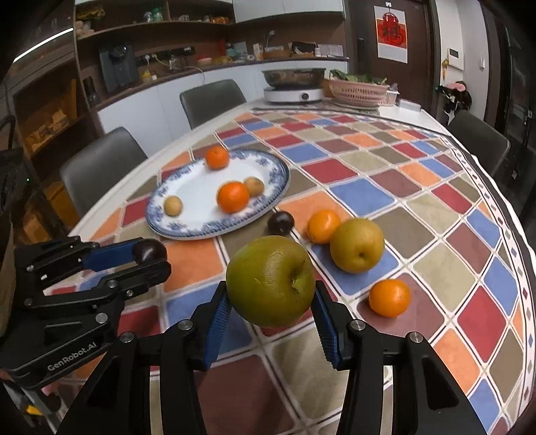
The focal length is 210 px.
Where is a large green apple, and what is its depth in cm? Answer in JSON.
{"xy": [270, 279], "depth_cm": 8.9}
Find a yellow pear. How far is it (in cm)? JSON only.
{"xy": [357, 244], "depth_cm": 15.0}
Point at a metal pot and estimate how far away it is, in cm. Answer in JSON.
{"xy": [293, 78], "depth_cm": 59.8}
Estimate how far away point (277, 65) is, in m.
1.461
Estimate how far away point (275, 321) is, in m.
0.091
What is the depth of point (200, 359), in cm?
6.1
